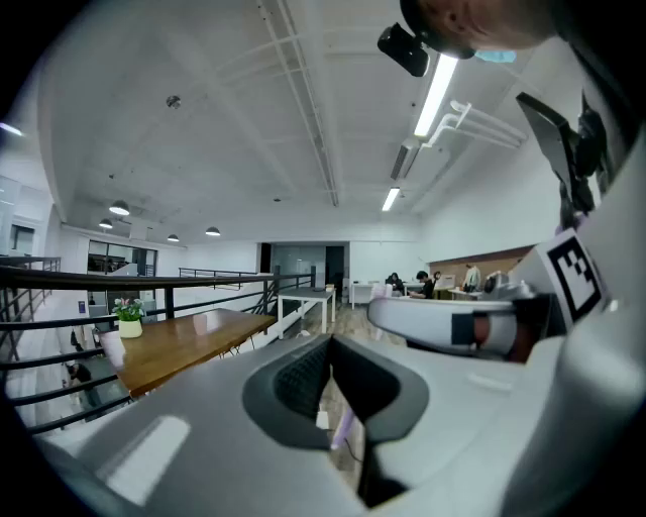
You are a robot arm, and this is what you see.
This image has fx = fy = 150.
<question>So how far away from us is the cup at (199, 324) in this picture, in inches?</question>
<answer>25.8 in</answer>
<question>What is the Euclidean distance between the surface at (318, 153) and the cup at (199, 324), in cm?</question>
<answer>323.7 cm</answer>
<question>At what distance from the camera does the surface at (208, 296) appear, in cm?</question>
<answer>554.1 cm</answer>
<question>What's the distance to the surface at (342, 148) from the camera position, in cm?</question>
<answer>264.4 cm</answer>
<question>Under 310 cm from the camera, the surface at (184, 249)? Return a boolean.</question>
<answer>False</answer>
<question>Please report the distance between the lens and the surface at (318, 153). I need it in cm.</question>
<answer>269.8 cm</answer>
